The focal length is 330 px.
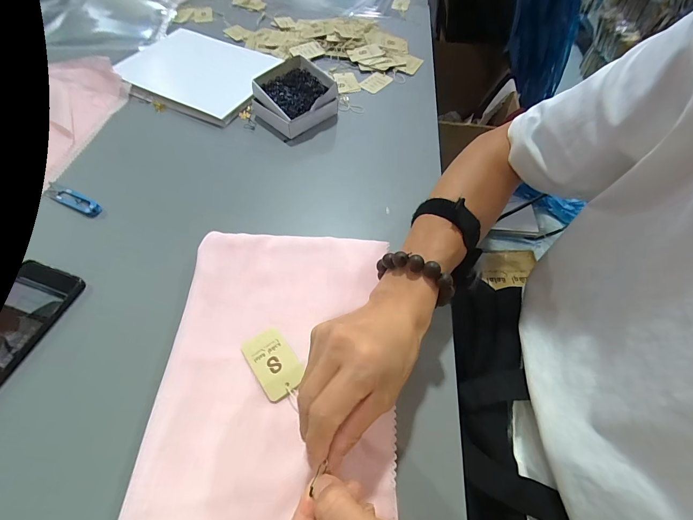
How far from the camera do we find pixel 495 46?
105.5 cm

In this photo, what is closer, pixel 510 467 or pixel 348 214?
pixel 510 467

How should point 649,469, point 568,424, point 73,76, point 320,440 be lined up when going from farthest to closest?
point 73,76 > point 568,424 > point 649,469 > point 320,440

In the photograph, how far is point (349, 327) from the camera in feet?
0.766

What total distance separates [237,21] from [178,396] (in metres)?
0.766

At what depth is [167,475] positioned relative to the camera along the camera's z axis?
26.3cm

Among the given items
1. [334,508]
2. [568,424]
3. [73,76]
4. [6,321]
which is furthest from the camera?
[73,76]

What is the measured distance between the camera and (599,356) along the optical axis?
29.1cm

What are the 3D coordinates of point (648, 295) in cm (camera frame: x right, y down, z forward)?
(22.8, 2.7, 24.7)

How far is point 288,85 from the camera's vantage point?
1.751 ft

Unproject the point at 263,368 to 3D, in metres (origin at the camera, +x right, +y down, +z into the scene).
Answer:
(-0.080, 0.106, 0.317)

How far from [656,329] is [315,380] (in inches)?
9.85

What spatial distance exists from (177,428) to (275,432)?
0.271 feet

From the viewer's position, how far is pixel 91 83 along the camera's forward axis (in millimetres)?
560

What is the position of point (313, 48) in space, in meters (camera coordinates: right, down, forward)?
(-0.065, -0.419, 0.649)

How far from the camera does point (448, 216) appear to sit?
0.307 m

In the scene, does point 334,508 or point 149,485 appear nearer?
point 334,508

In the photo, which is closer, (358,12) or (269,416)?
(269,416)

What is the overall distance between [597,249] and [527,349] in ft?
0.412

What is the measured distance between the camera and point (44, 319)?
34.8 centimetres

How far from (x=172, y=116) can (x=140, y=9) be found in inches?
17.44

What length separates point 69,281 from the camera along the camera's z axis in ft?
1.219

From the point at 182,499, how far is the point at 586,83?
473mm
